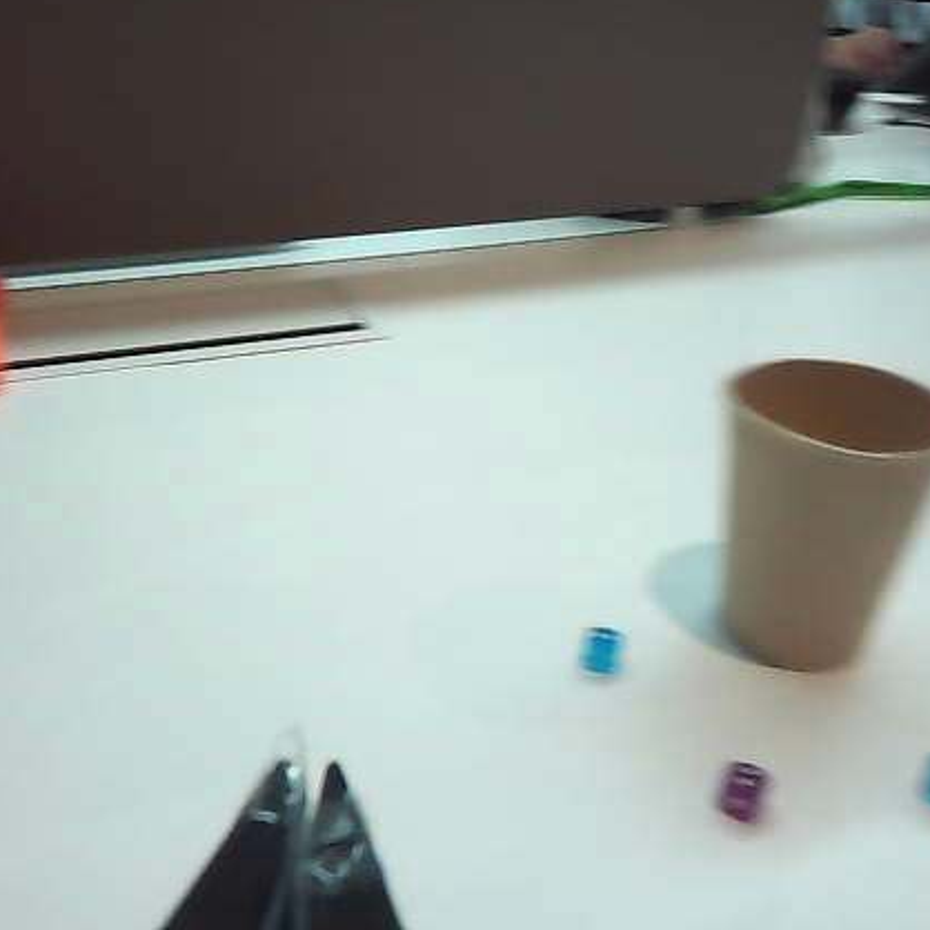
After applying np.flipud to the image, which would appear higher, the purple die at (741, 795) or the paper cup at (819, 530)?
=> the purple die
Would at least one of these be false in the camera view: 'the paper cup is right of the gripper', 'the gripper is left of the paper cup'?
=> no
